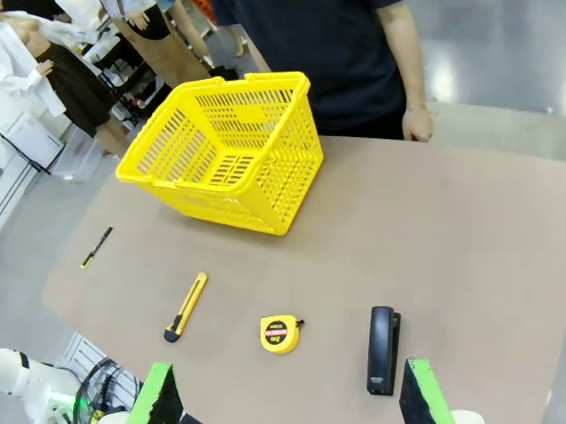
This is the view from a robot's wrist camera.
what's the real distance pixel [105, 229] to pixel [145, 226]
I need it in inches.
The Euclidean distance from pixel [105, 229] to pixel [145, 226] measures 6.5 inches.
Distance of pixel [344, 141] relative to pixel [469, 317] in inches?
Going straight from pixel [469, 317] to pixel [344, 141] covers 16.9 inches.
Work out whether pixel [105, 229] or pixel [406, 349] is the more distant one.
Ranking pixel [105, 229] and pixel [406, 349] by depth, the farther comes out as pixel [105, 229].
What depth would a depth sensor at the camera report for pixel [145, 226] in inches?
In camera coordinates, pixel [145, 226] has a depth of 37.5 inches.
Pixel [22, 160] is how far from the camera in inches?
The estimated depth of pixel [22, 160] from the camera is 133.9 inches.
